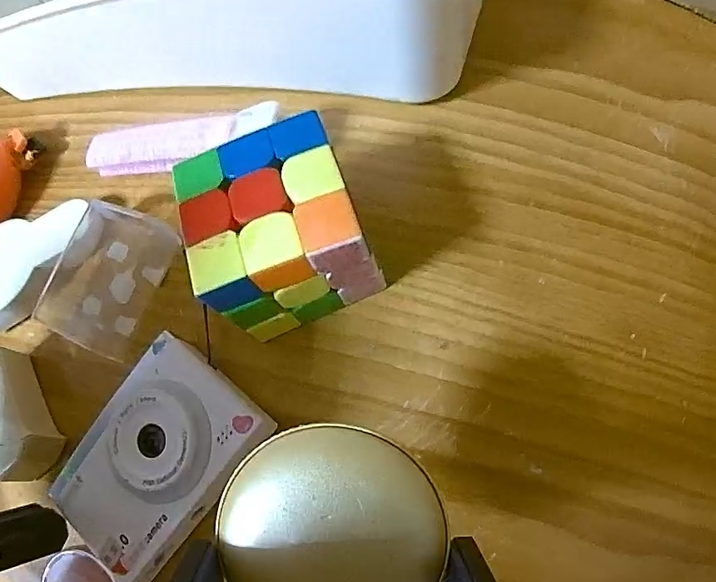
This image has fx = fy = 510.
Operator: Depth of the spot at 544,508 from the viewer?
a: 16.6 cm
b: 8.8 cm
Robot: a
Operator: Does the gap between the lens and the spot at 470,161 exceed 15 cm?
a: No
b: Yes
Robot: b
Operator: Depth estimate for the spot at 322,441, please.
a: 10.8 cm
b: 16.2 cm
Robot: a
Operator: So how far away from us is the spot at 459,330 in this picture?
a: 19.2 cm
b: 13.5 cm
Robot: a
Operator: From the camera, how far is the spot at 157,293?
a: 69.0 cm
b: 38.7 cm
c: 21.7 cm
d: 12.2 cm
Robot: c
